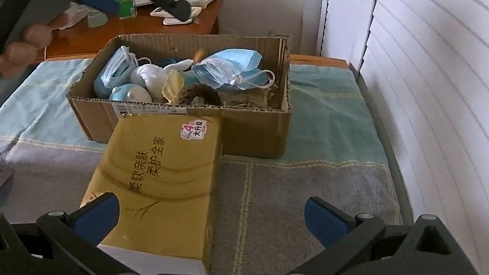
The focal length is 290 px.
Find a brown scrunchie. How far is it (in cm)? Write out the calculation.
Pixel: (189, 93)
Edge pixels: (178, 94), (218, 95)
Apparent size = √((218 - 178)² + (95 - 94)²) = 40 px
True size ≈ 4.1 cm
Depth = focal length · true size / apparent size = 290 · 4.1 / 40 = 29.7 cm
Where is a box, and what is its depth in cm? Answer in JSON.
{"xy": [159, 162], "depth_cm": 21.3}
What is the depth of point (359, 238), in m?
0.07
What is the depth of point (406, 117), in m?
0.27
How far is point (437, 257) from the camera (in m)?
0.05
